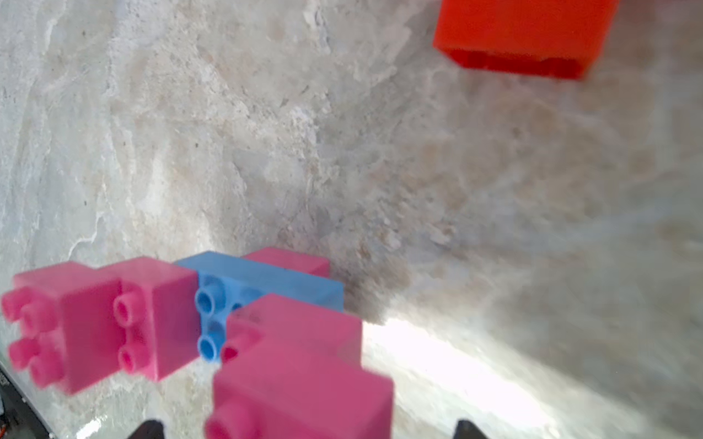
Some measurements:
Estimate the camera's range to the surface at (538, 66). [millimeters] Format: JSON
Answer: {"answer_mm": 101}
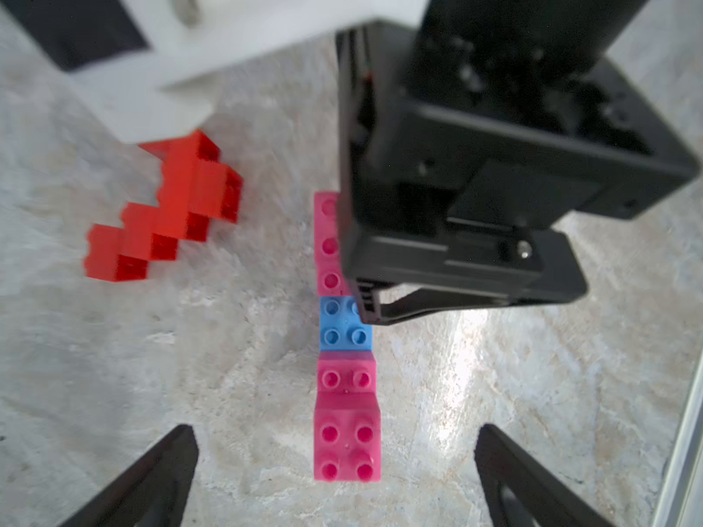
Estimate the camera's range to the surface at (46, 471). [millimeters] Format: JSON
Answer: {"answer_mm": 204}
